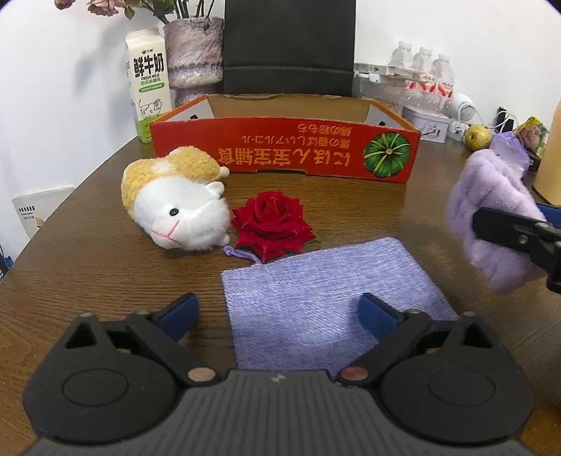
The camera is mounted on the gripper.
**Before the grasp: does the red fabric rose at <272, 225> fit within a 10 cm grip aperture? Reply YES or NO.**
YES

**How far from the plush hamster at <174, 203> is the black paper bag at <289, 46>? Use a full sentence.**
The segment joining the black paper bag at <289, 46> and the plush hamster at <174, 203> has a length of 41.6 cm.

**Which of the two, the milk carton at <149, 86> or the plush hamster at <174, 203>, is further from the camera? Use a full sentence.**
In terms of distance to the camera, between the milk carton at <149, 86> and the plush hamster at <174, 203> the larger belongs to the milk carton.

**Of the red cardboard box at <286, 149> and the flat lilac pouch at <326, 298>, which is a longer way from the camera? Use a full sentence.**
Ranking the red cardboard box at <286, 149> and the flat lilac pouch at <326, 298> by depth, the farther comes out as the red cardboard box.

